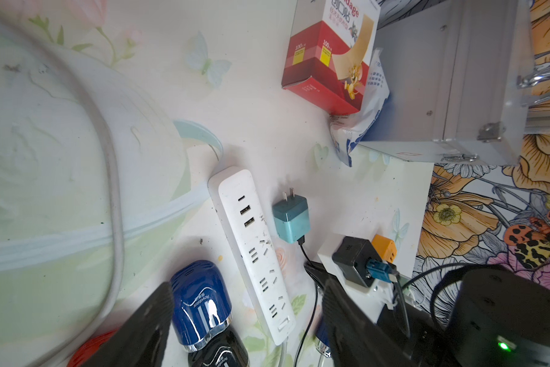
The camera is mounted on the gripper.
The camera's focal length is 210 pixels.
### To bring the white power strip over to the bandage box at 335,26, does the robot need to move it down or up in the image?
up

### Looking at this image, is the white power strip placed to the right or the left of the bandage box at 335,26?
left

